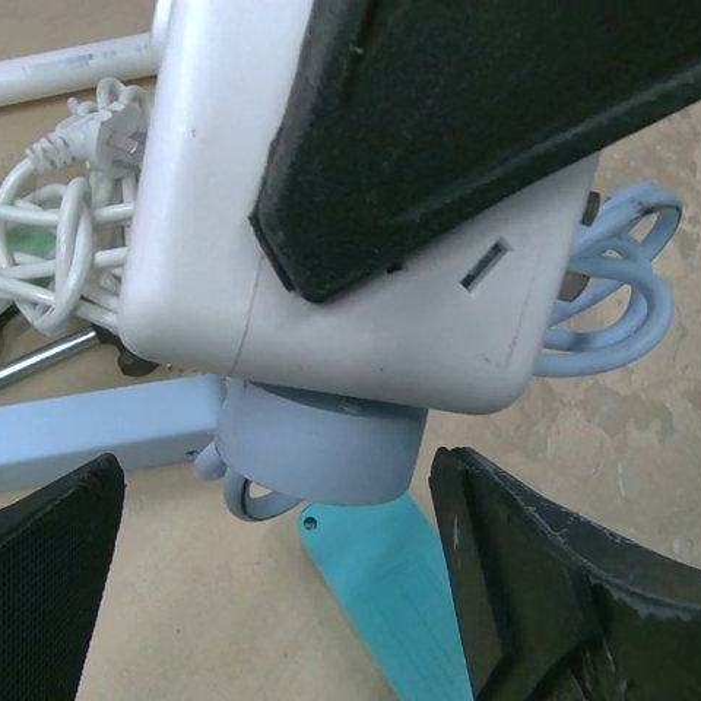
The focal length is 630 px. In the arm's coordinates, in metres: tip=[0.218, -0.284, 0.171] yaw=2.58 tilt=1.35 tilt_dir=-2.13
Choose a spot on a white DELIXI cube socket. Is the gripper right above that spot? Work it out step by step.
White DELIXI cube socket: at (427, 339)
Going straight down, the gripper lands at: (288, 458)
Gap right in the image ≈ 0.022 m
Gap up in the image ≈ -0.010 m, after correcting for the viewing angle (in raw pixels, the point is above the landing spot)
Image right, in the arm's axes = (cos(yaw), sin(yaw)) = (cos(2.58), sin(2.58)) = (-0.846, 0.533)
Image up, in the arm's axes = (-sin(yaw), cos(yaw)) = (-0.533, -0.846)
Move = gap right * image right + gap up * image up = 0.022 * (-0.846, 0.533) + (-0.010) * (-0.533, -0.846) = (-0.013, 0.020) m
Goal = tip + move = (0.218, -0.284) + (-0.013, 0.020) = (0.205, -0.264) m
Distance to move = sqrt((-0.013)^2 + 0.020^2) = 0.024 m
Lined up (within 0.02 m)? 0.024 >= 0.02, so no
